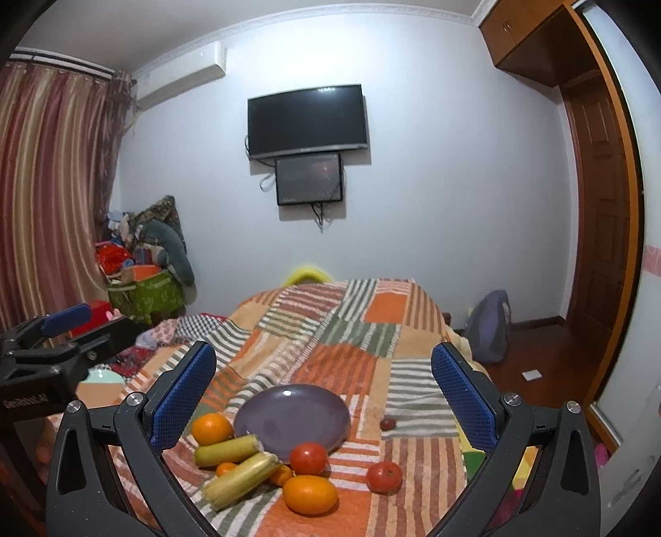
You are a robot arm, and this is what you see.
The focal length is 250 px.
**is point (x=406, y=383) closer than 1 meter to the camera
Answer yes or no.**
Yes.

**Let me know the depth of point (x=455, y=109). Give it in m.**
Approx. 1.26 meters.

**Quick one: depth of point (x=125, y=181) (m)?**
Approx. 1.65 meters.

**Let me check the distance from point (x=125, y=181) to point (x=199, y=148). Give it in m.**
Approx. 0.88 meters.

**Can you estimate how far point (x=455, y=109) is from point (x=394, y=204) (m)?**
Approx. 0.82 meters.

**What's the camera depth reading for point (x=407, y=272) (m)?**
Approx. 1.58 meters.

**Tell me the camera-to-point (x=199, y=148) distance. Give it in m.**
Approx. 1.53 meters.

